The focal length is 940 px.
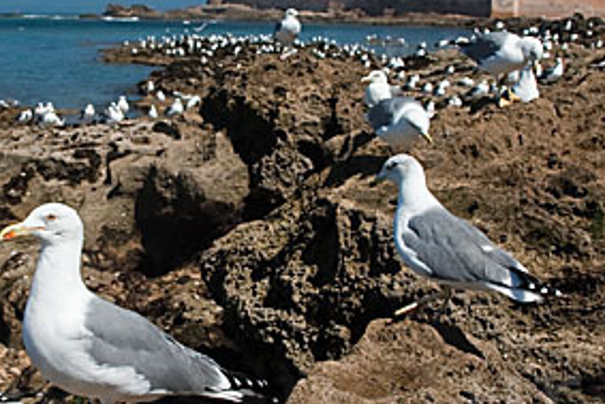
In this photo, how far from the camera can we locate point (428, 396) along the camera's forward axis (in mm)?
3940

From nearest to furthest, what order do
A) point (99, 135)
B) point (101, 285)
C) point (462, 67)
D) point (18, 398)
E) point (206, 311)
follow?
1. point (18, 398)
2. point (206, 311)
3. point (101, 285)
4. point (99, 135)
5. point (462, 67)

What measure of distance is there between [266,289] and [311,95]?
3.82 metres

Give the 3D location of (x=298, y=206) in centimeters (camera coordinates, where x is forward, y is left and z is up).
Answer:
(553, 3, -3)

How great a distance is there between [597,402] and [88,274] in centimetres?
472

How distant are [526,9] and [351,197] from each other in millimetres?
74965

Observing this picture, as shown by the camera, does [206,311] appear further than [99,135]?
No

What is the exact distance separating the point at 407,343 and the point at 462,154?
6.43ft

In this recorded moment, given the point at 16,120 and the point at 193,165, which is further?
the point at 16,120

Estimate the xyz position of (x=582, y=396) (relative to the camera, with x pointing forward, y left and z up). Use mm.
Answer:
(4109, -1154, -813)

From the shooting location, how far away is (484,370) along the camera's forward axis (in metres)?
4.10

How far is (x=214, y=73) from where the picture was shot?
23.4 metres

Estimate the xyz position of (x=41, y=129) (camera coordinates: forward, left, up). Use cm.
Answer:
(1332, 377, 106)

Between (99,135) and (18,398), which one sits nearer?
(18,398)

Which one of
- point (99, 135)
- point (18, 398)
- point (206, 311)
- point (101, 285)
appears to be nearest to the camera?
point (18, 398)

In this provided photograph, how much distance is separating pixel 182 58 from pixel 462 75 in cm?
1861

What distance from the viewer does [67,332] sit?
11.8 feet

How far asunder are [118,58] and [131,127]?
95.9 feet

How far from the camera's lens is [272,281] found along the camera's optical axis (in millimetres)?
4998

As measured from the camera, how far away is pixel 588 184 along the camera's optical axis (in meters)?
4.75

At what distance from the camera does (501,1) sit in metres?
76.9

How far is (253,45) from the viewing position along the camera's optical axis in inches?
1271

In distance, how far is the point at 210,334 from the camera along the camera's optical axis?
17.7 ft
